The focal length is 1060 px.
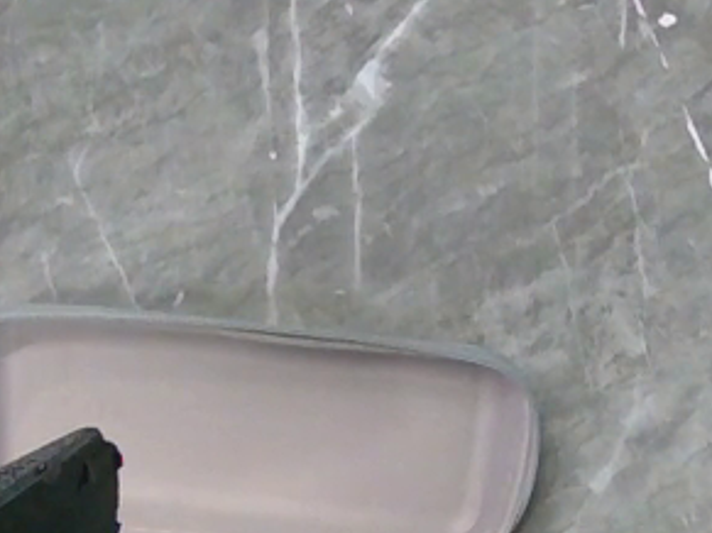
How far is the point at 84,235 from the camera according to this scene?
0.39 m

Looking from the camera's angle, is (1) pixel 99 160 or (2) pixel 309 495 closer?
(2) pixel 309 495

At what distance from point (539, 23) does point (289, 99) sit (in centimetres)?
10.2

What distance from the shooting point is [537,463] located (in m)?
0.34

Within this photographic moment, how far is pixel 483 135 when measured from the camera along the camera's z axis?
15.72 inches

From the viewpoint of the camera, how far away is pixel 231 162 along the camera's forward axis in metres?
0.40

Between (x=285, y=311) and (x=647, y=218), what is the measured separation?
138mm

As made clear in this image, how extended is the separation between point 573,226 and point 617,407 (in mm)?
69

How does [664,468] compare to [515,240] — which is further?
[515,240]

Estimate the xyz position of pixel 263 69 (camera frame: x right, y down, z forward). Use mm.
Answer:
(-33, -73, 407)

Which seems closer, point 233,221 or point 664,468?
point 664,468

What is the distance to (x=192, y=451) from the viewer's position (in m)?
0.36

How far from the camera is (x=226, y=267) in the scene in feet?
1.26

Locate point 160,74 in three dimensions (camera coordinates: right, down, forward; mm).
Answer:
(-71, -70, 407)

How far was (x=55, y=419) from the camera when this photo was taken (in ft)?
1.20

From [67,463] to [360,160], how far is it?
0.895 feet

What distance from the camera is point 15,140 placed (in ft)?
1.31

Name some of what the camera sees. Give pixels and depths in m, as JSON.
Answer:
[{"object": "case", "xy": [272, 436], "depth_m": 0.363}]
